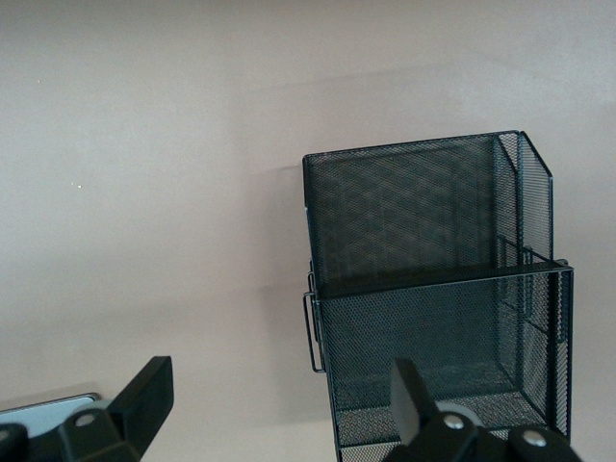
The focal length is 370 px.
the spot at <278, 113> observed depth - 46.6 centimetres
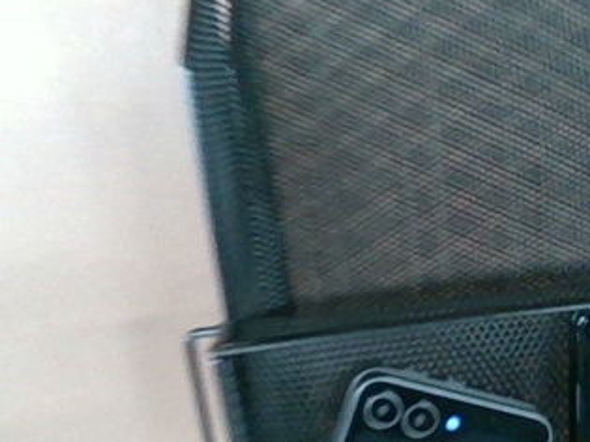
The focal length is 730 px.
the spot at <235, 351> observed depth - 22.0 centimetres
